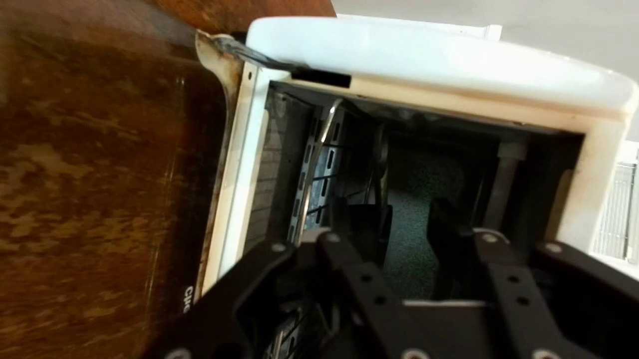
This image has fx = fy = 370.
> For this image, is the camera closer to point 152,37 or not, when compared with point 190,213?
Yes
> Please tell me the depth of point 362,272 as seen from the camera. Tell me briefly.
Point 362,272 sits 9.9 centimeters from the camera.
> Which one is closer to the lens, point 480,125 or point 37,212, in this image? Tell me briefly.
Between point 480,125 and point 37,212, the lens is nearest to point 37,212.
> Of point 481,314 and point 380,65, which one is farther from the camera? Tell me briefly.
For point 380,65 versus point 481,314, the deeper object is point 380,65.
